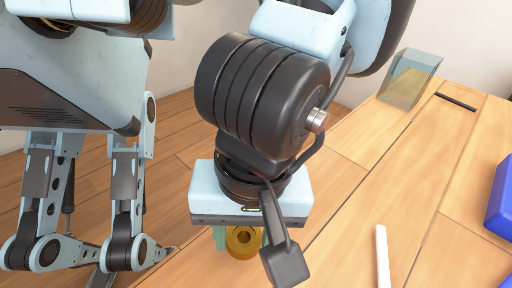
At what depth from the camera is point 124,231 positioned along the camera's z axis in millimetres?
626

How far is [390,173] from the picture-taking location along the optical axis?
512 millimetres

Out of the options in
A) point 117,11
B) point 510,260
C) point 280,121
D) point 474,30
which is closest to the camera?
point 280,121

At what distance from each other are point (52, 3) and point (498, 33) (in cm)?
190.1

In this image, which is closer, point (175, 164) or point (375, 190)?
point (375, 190)

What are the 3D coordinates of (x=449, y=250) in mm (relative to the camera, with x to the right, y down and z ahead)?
(310, 170, 392)

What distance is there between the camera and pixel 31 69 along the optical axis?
303 millimetres

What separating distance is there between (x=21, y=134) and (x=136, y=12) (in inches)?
67.71

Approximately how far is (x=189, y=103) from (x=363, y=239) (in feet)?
5.907

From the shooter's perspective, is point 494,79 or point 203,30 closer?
point 494,79

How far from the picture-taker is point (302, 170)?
24.0cm

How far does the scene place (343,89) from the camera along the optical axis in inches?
81.75

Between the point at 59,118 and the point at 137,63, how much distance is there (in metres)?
0.190

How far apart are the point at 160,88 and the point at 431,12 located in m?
1.912

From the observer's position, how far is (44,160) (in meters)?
0.625

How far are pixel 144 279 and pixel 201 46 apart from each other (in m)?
2.008

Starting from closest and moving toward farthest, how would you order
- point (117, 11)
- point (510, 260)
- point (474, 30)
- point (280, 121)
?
point (280, 121) < point (117, 11) < point (510, 260) < point (474, 30)

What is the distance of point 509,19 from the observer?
1.265m

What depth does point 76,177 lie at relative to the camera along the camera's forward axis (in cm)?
134.6

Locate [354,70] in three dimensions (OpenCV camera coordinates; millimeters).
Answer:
(81, -61, 202)

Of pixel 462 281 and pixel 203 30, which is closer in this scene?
pixel 462 281

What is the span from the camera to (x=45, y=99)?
0.378 meters

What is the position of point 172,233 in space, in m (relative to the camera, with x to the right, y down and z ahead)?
(-0.392, 0.420, 1.149)
